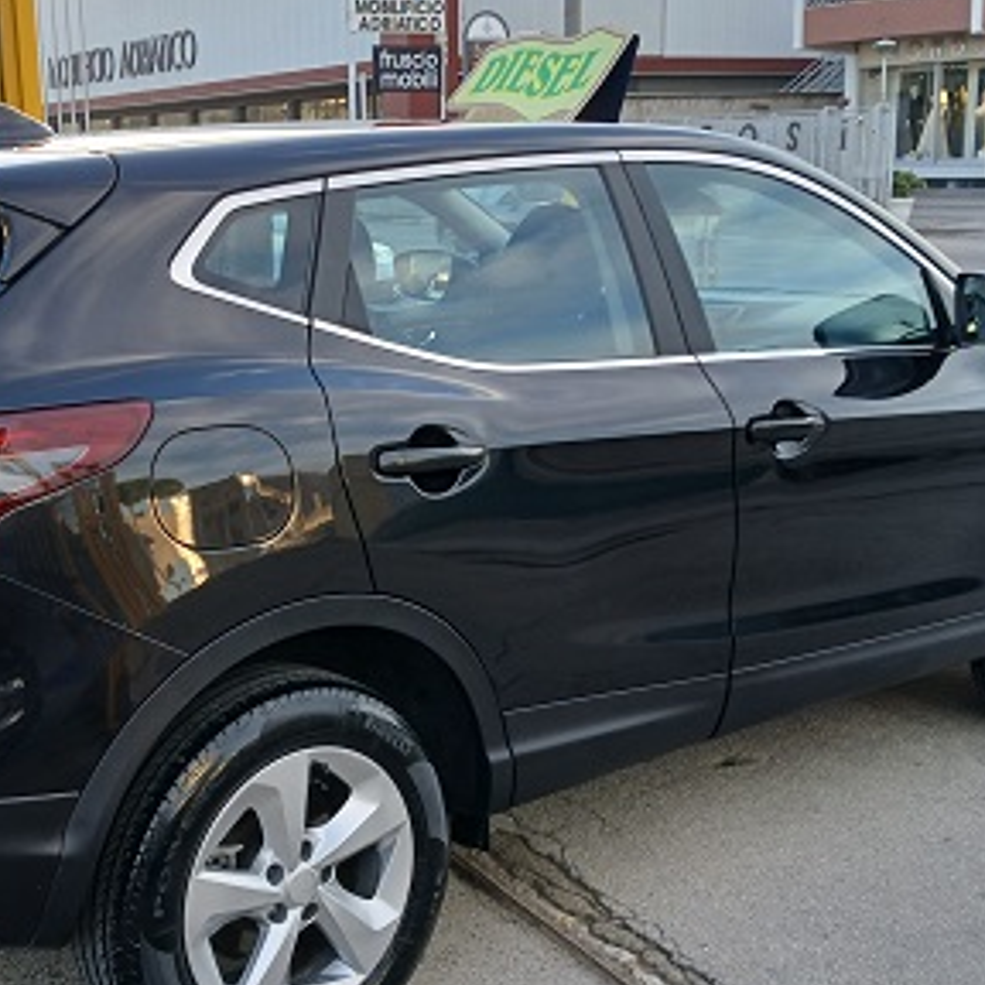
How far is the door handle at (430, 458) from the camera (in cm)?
249.5
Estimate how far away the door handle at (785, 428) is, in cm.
311.0
